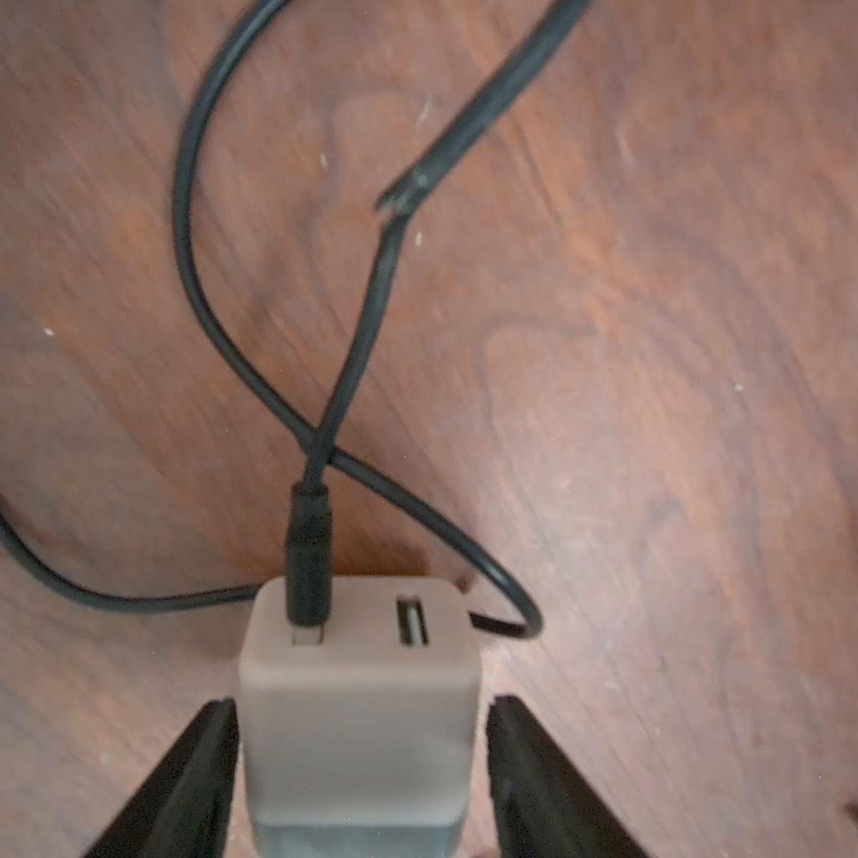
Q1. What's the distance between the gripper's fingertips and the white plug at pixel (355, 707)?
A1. 1.7 cm.

